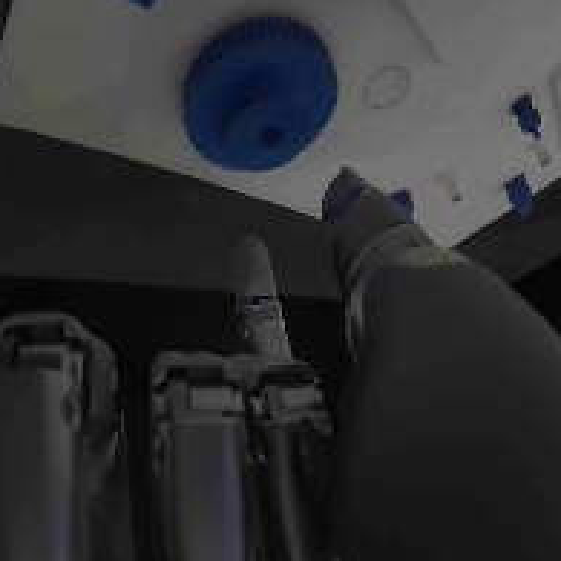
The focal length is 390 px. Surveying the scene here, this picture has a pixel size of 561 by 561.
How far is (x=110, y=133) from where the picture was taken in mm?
147

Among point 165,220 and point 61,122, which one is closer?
point 61,122

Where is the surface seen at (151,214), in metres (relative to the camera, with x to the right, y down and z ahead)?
(-0.070, -0.028, 0.203)

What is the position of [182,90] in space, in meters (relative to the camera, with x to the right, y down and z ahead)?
(-0.039, -0.058, 0.142)

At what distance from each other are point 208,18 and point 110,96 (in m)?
0.04

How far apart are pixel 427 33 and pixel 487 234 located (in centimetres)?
30.8

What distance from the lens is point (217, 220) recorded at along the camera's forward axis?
22.7 centimetres

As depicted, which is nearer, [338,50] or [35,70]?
[35,70]

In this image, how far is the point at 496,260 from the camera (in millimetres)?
473

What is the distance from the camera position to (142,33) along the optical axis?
11.7cm

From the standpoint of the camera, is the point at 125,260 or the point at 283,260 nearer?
the point at 125,260

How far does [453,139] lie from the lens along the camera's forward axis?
21.4 centimetres

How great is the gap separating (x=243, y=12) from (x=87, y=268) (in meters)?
0.16

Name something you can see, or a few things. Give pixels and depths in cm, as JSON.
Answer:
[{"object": "blue gear", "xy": [260, 96], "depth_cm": 13.0}]

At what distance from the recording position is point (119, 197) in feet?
0.60

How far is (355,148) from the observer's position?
7.92 inches

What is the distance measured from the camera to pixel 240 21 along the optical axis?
12.4cm

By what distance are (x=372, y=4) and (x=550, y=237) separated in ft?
1.63
